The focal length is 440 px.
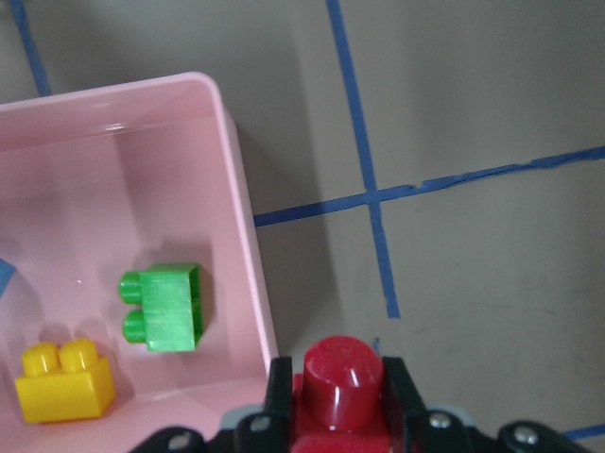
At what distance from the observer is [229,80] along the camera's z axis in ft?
1.143

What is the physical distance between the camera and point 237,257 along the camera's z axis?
0.365 m

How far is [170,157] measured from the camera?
1.163 ft

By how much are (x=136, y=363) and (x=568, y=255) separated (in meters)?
0.377

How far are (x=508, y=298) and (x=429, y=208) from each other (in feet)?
0.339

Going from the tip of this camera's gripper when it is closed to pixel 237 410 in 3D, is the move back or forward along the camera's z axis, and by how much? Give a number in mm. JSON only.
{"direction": "back", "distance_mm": 36}

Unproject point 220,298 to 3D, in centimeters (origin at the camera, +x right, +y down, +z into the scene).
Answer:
(-7.0, 6.1, 37.0)

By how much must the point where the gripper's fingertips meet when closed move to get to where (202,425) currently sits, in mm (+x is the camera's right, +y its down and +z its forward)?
(-87, 90, 165)

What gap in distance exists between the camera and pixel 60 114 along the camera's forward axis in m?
0.277

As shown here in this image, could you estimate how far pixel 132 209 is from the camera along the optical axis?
14.17 inches

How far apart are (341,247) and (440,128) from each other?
0.409 ft

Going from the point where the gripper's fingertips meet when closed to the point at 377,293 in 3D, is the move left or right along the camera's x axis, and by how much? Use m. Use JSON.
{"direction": "right", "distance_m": 0.050}

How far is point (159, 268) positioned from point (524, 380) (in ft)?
1.060

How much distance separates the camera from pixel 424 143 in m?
0.354

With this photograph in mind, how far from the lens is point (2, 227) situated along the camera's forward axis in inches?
14.25

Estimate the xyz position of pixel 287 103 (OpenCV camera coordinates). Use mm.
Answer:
(-13, -98, 350)

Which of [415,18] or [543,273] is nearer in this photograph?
[415,18]

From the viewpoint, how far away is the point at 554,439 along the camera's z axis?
0.337ft

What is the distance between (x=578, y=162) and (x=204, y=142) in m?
0.303

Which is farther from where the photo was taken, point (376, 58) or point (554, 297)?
point (554, 297)

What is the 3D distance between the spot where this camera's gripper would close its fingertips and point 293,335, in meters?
0.219

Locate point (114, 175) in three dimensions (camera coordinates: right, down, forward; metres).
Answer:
(-0.154, -0.042, 0.356)

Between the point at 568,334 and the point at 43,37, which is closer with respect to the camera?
the point at 43,37

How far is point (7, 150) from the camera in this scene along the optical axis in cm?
35.3

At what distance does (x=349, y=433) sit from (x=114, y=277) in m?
0.291
